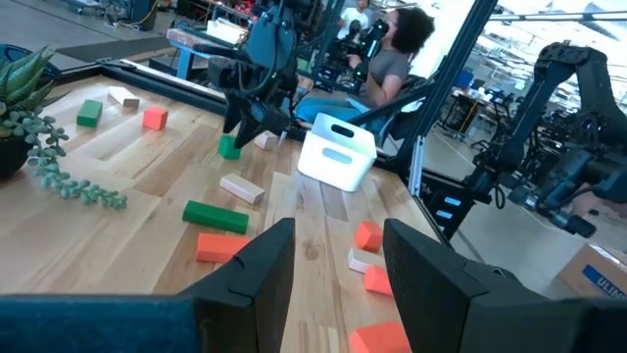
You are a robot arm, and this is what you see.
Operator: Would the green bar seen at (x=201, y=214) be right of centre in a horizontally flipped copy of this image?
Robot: yes
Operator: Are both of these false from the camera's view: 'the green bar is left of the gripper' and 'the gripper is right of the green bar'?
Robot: no
